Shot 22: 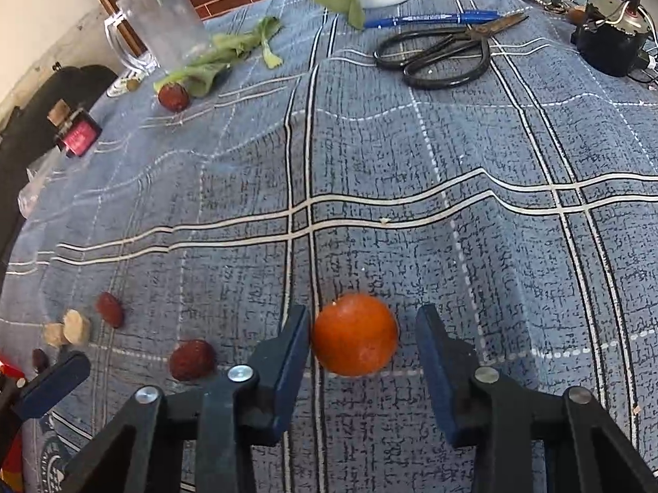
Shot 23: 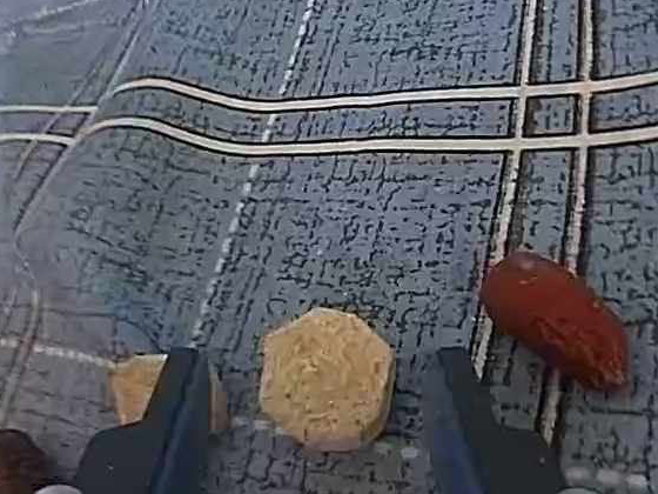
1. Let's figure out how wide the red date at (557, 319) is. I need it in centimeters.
1.6
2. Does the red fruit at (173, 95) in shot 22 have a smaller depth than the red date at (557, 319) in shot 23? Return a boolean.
false
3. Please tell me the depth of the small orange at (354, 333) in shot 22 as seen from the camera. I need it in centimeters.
10.9
